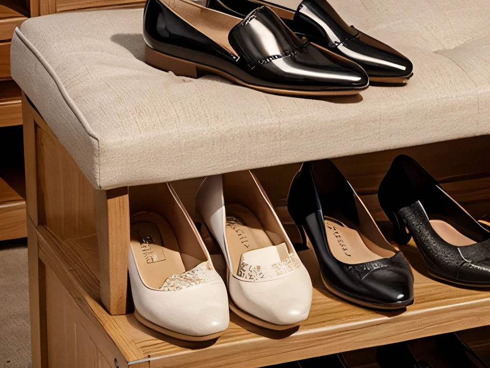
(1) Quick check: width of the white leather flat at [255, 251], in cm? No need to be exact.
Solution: Approx. 6 cm.
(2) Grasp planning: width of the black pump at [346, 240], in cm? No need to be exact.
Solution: Approx. 7 cm.
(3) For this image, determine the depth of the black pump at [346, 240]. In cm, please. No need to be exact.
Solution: Approx. 176 cm.
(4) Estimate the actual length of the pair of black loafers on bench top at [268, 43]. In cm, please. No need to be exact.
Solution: Approx. 26 cm.
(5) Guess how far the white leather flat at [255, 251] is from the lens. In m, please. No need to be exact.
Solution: Approx. 1.66 m.
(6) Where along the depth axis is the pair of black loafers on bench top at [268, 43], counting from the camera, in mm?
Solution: Approx. 1620 mm.
